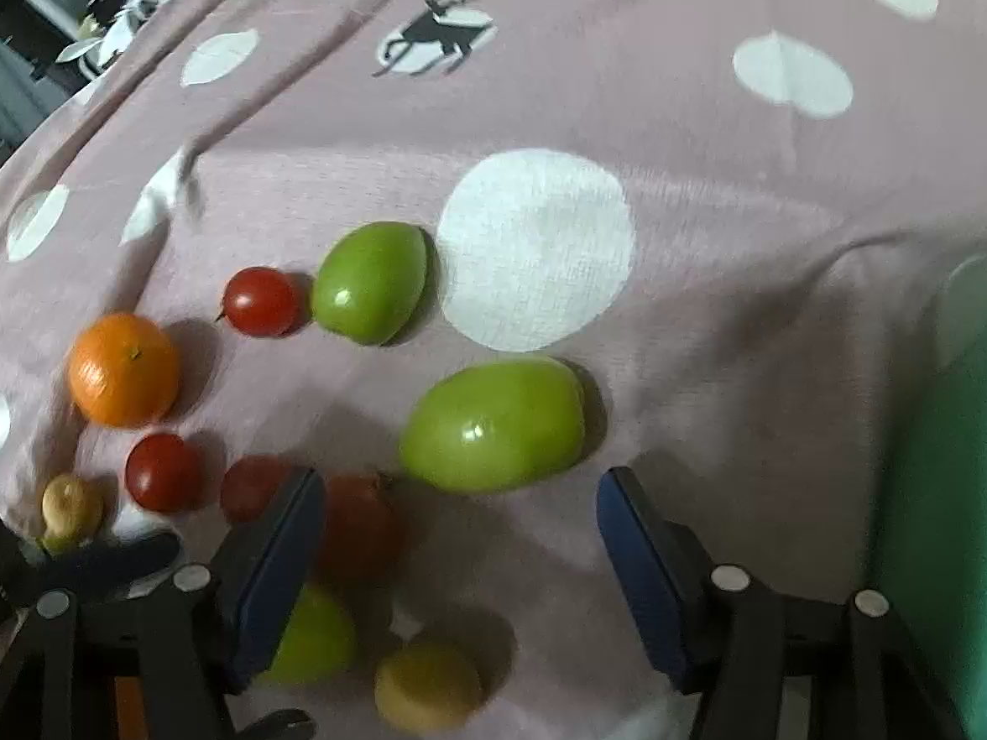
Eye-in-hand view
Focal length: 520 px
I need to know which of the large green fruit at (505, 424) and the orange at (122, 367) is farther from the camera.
orange
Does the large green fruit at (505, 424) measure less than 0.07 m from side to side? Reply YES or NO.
YES
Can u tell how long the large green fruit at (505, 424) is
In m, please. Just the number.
0.049
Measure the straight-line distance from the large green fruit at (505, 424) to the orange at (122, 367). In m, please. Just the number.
0.137
